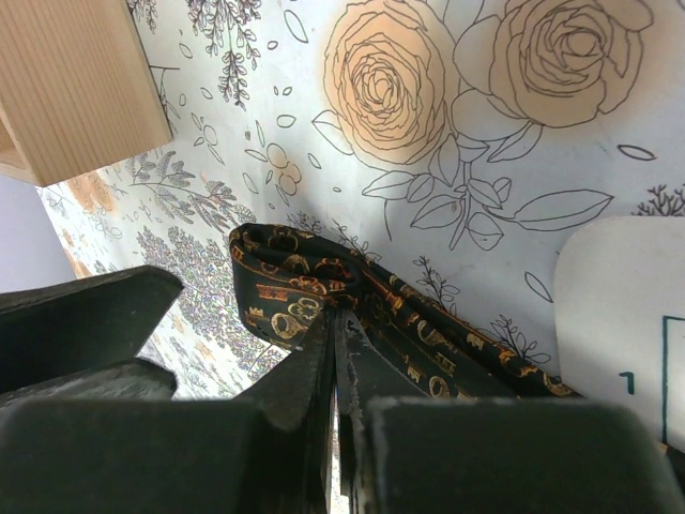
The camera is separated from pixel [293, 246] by 15.5 cm.
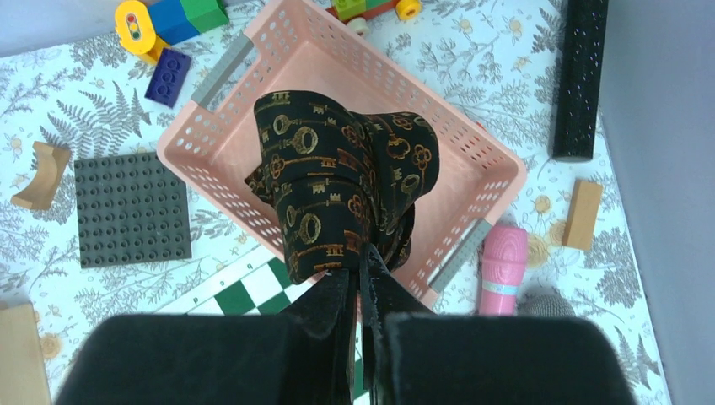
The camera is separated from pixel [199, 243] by 42.4 cm.
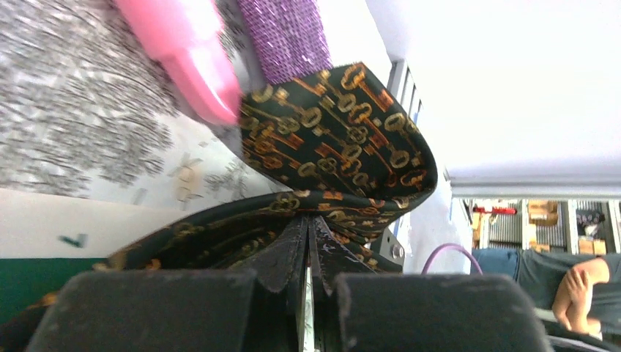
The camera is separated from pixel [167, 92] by 13.4 cm.
